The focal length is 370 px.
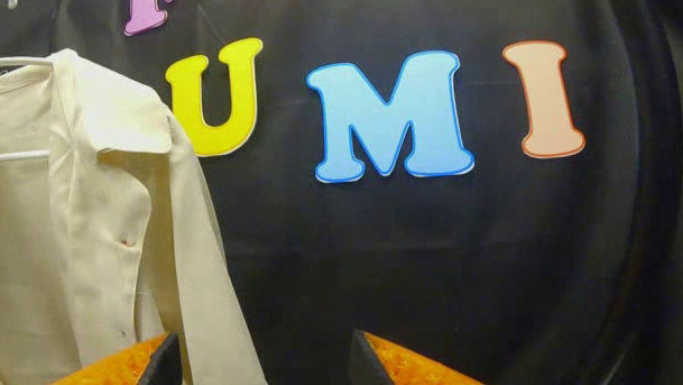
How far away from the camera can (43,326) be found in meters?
0.221

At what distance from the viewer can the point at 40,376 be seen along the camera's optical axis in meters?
0.214

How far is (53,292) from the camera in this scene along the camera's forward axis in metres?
0.223

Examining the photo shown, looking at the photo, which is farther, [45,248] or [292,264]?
[292,264]

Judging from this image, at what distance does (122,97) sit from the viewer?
0.227m

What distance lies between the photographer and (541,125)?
668 millimetres

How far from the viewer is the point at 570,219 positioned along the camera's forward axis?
0.679m

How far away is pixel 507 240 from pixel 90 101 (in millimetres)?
755

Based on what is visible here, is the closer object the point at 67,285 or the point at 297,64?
the point at 67,285

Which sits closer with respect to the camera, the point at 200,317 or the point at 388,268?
the point at 200,317

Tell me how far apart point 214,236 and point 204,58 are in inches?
27.54

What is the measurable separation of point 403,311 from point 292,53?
0.696m

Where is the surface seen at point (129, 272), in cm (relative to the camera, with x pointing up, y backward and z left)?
(-6.8, -22.2, 15.1)

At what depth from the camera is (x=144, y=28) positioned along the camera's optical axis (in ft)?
2.718

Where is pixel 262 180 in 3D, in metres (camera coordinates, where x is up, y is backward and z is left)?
(0.031, -0.775, 0.172)

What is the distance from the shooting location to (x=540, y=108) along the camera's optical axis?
66.5 cm

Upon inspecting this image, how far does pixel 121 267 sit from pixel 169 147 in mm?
111

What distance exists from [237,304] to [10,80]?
1.035 ft

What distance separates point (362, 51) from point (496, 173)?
0.405 metres

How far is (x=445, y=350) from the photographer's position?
2.450 feet

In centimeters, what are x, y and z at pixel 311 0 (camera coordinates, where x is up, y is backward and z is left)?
(51.5, -73.8, 4.9)
